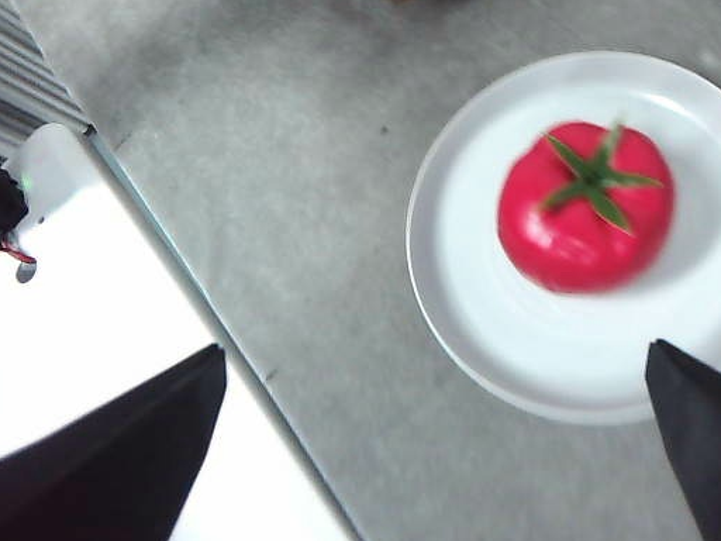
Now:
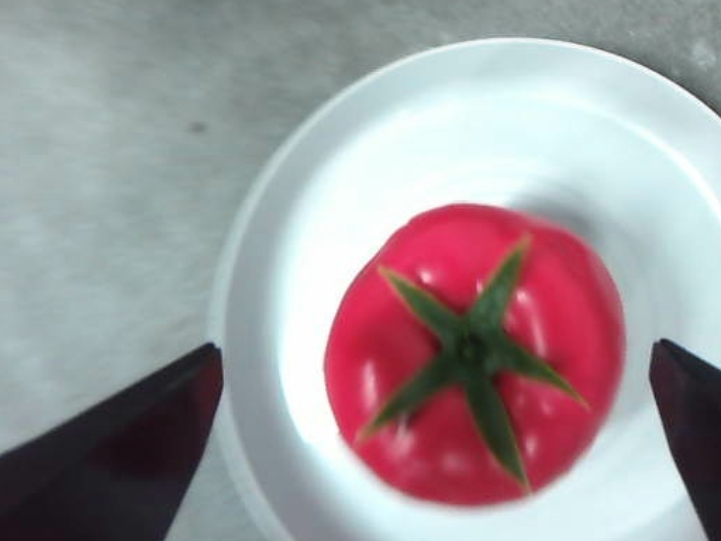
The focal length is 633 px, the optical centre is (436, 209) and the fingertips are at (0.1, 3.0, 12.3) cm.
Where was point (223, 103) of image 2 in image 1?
[399, 114]
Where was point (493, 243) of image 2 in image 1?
[601, 132]
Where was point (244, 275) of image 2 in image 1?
[421, 205]
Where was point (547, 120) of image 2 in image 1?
[610, 101]
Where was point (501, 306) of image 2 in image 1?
[610, 157]
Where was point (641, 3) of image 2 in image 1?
[668, 33]
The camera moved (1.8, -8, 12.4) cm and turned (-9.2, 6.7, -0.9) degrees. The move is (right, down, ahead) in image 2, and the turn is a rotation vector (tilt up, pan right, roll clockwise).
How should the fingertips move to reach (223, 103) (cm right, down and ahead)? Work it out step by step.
Same point in image 1: (399, 114)
Lens distortion: small
Without the rotation = (399, 114) rotated by (9.2, -6.7, 0.9) degrees = (323, 3)
Disparity in x = 323 - 223 = 100 px
Pixels from centre = 323 - 436 = -113 px
Depth = (focal length * move right - pixels from centre * move ahead) / disparity = (633 * 1.8 - (-113) * 12.4) / 100 = (1139.4 - (-1401.2)) / 100 = 2540.6 / 100 = 25.4 cm
Right of the camera = (x - centre x) * depth / focal length = (223 - 436) * 25.4 / 633 = -8.5 cm
Down from the camera = (y - centre y) * depth / focal length = (103 - 209) * 25.4 / 633 = -4.3 cm
From the fingertips = (right, down, depth) - fingertips = (-8.5, -4.3, 25.4) - (0.1, 3.0, 12.3) = (-8.6, -7.3, 13.1) cm
Between the fingers? no
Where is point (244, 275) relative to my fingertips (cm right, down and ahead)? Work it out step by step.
Same point in image 1: (421, 205)
Lens distortion: small
Without the rotation = (421, 205) rotated by (9.2, -6.7, 0.9) degrees = (346, 101)
Disparity in y = 101 - 275 = -174 px
Pixels from centre = 101 - 209 = -108 px
Depth = (focal length * move down - pixels from centre * move ahead) / disparity = (633 * (-8) - (-108) * 12.4) / (-174) = (-5064 - (-1339.2)) / (-174) = -3724.8 / (-174) = 21.4 cm
Right of the camera = (x - centre x) * depth / focal length = (244 - 436) * 21.4 / 633 = -6.5 cm
Down from the camera = (y - centre y) * depth / focal length = (275 - 209) * 21.4 / 633 = 2.2 cm
From the fingertips = (right, down, depth) - fingertips = (-6.5, 2.2, 21.4) - (0.1, 3.0, 12.3) = (-6.6, -0.8, 9.1) cm
Between the fingers? no
